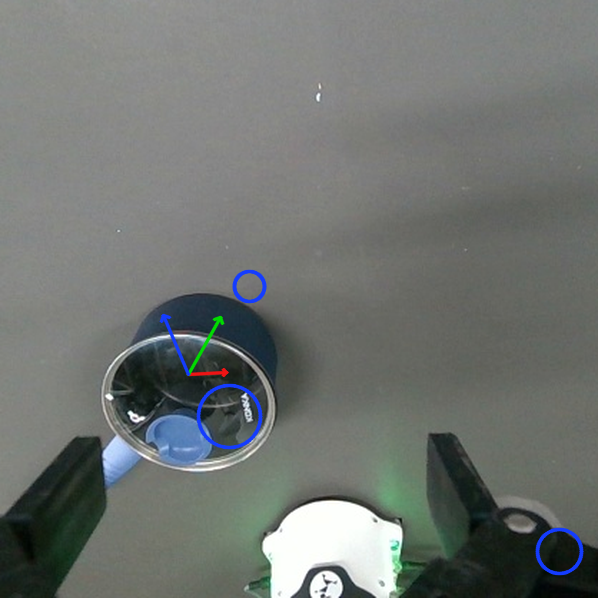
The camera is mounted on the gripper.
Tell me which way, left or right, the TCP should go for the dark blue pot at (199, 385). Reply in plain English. To reach the dark blue pot at (199, 385), the hand has to go left.
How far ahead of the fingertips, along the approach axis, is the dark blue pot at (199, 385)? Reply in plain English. Ignoring sideways offset, the dark blue pot at (199, 385) is ahead of the fingertips along the gripper's axis by 356 millimeters.
